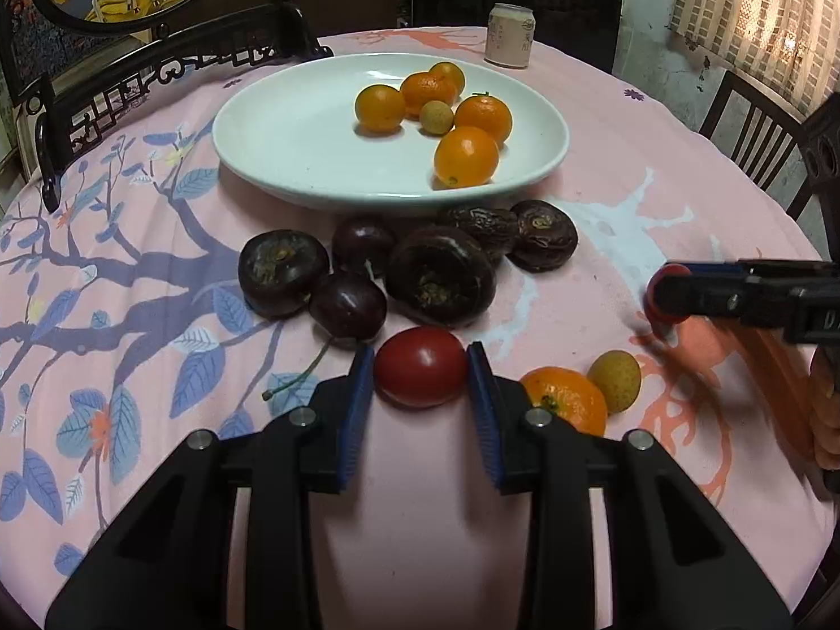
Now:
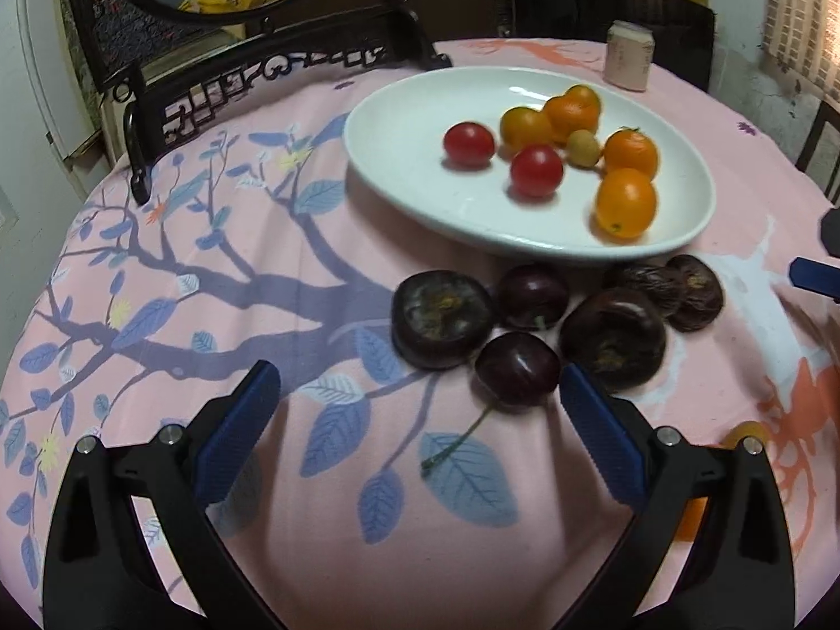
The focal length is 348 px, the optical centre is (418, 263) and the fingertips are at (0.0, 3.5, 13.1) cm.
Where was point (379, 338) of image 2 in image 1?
[232, 295]
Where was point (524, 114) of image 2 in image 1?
[377, 91]
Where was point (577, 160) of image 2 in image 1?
[430, 129]
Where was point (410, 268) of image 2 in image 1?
[259, 232]
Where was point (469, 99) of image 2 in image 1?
[333, 84]
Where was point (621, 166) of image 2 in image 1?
[462, 125]
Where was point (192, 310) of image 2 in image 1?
[92, 294]
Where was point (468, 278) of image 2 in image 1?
[304, 234]
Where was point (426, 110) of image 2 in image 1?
[290, 98]
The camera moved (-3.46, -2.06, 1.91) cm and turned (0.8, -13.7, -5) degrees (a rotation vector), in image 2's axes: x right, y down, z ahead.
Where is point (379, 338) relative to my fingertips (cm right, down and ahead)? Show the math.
Match in image 1: (232, 295)
Lens distortion: too large to triangulate
Estimated depth ≈ 14.4 cm
Right of the camera = (x - centre x) · depth / focal length = (379 - 418) · 14.4 / 348 = -1.6 cm
Down from the camera = (y - centre y) · depth / focal length = (338 - 263) · 14.4 / 348 = 3.1 cm
From the fingertips = (right, down, depth) - fingertips = (-1.6, 3.1, 14.4) - (0.0, 3.5, 13.1) = (-1.6, -0.4, 1.3) cm
Between the fingers? maybe
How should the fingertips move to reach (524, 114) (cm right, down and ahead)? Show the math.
Match in image 1: (377, 91)
Lens distortion: too large to triangulate
Estimated depth ≈ 20.5 cm
Right of the camera ≈ 6.9 cm
Down from the camera ≈ -9.7 cm
From the fingertips = (right, down, depth) - fingertips = (6.9, -9.7, 20.5) - (0.0, 3.5, 13.1) = (6.9, -13.2, 7.4) cm
Between the fingers? no
